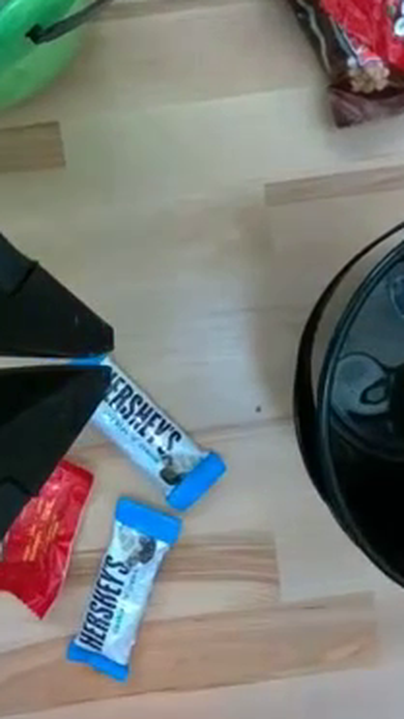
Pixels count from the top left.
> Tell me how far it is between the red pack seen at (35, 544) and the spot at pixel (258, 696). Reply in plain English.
Approximately 14.8 centimeters.
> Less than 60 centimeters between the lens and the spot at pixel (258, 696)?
yep
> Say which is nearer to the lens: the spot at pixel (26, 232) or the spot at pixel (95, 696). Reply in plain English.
It's the spot at pixel (26, 232).
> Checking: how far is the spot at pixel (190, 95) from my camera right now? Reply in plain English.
It's about 29.6 centimeters away.
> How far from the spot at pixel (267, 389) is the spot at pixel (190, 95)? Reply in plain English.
Around 15.2 centimeters.
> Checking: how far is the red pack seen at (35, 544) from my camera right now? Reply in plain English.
That's 32.5 centimeters.
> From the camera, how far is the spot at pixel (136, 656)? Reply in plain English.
Roughly 34.9 centimeters.
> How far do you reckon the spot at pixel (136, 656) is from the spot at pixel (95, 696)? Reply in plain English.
I get 3.2 centimeters.
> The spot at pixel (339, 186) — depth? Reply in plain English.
30.6 centimeters.
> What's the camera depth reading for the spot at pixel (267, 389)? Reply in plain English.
The camera is 32.4 centimeters from the spot at pixel (267, 389).
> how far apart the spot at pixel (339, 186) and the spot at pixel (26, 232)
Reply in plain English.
Looks like 15.8 centimeters.
